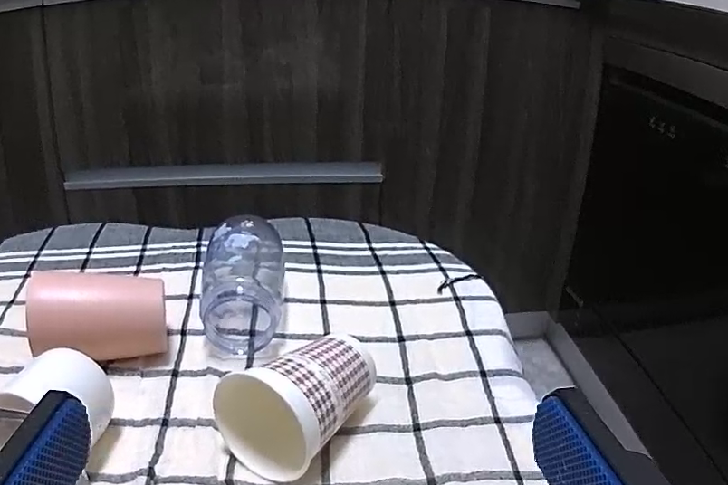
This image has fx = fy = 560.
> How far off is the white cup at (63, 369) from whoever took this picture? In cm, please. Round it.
Its depth is about 31 cm.
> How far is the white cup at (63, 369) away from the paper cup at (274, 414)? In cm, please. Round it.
Straight line: 13 cm.
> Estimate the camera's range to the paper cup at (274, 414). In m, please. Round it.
It's about 0.31 m away.
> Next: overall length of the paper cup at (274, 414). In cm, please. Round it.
My estimate is 10 cm.
